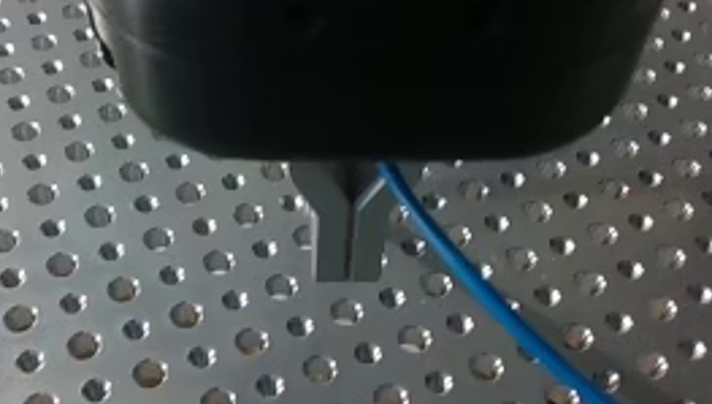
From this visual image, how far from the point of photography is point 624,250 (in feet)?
0.834

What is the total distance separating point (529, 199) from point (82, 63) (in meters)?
0.160

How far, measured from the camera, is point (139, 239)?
23.8 centimetres

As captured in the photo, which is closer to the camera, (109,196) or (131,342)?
(131,342)

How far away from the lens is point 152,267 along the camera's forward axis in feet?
0.762

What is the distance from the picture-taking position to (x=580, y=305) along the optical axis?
0.240 m

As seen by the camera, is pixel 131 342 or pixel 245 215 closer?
pixel 131 342

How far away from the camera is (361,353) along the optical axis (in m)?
0.224

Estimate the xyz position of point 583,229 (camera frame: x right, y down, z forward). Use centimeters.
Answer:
(6.9, 0.8, 25.8)

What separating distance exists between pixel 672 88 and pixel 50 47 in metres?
0.223

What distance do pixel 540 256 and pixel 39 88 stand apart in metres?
0.173

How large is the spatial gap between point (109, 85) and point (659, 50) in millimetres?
201

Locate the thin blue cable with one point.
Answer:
(540, 351)

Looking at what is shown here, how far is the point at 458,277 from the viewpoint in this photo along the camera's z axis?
9.42 inches

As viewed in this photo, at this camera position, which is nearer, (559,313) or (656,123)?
(559,313)

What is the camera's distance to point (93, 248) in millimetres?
234

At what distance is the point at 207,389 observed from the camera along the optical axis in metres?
0.210

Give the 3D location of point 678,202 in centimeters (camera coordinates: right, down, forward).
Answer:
(10.1, 0.0, 27.0)
